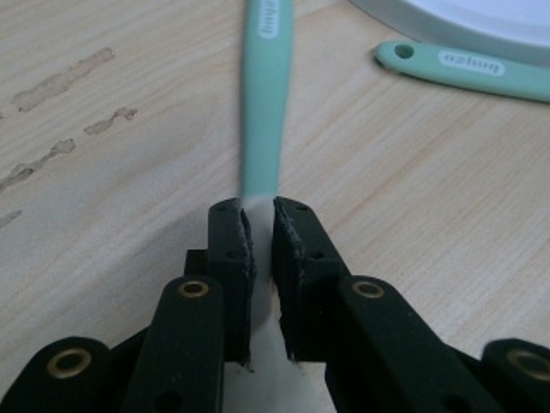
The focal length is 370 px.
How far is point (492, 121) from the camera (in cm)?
13.6
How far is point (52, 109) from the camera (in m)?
0.13
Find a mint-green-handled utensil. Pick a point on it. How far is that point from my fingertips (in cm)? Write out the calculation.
Where the fingertips would meet: pixel (257, 231), depth ~ 11.4 cm
Mint-green-handled utensil: pixel (464, 69), depth ~ 13.4 cm
Ahead = object depth - fingertip depth = 13.4 - 11.4 = 2.0 cm
Right of the fingertips ~ 7.7 cm
Down from the fingertips ~ -5.7 cm
Total distance = sqrt(ahead**2 + right**2 + down**2) = sqrt(2.0**2 + 7.7**2 + (-5.7)**2) = 9.8 cm
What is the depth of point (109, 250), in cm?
11.4
